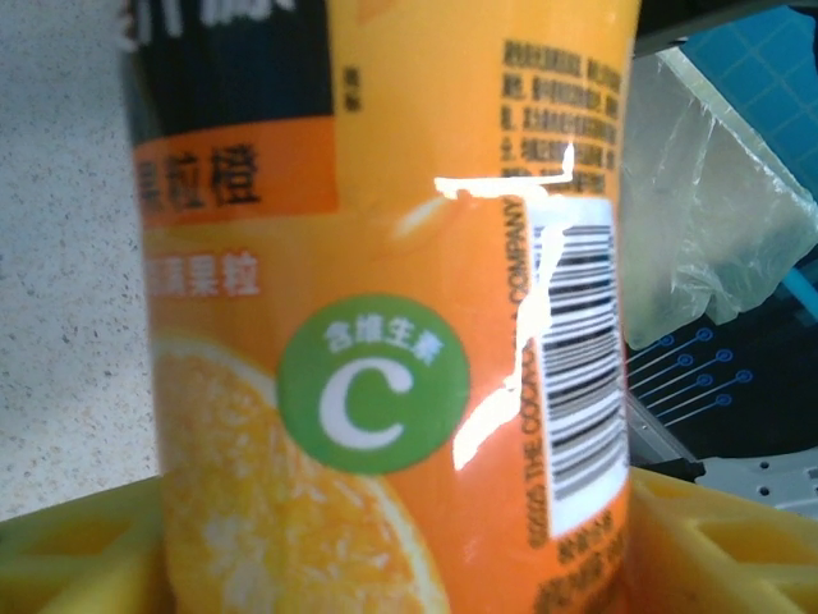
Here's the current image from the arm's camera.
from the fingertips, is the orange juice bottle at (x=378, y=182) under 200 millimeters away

yes

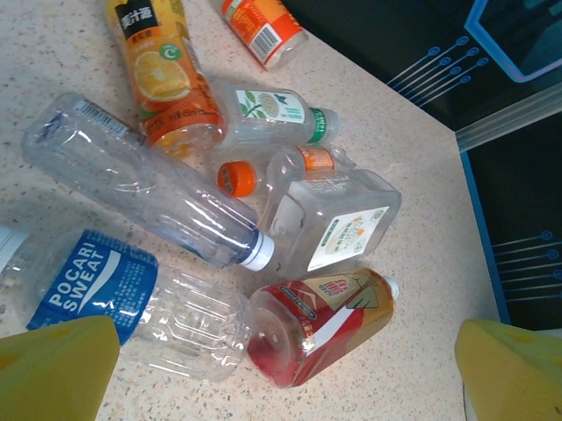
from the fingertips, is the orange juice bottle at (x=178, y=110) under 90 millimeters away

no

